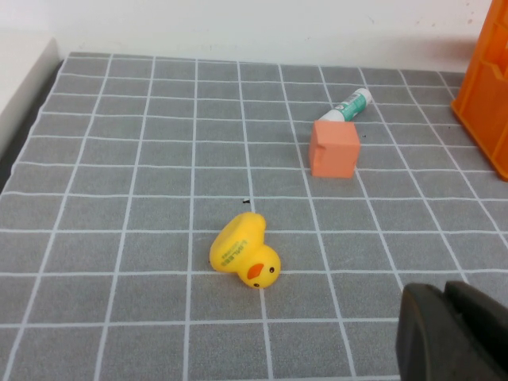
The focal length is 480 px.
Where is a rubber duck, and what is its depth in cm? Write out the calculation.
Position in the image: (239, 250)
Endpoints: (219, 233), (280, 263)
Span in pixels = √((280 - 219)² + (263 - 233)²) = 68 px
True span ≈ 4.5 cm
Distance from the camera = focal length · true span / span in pixels = 480 · 4.5 / 68 = 31.8 cm
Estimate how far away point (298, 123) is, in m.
0.465
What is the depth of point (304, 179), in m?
0.399
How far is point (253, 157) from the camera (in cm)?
41.8
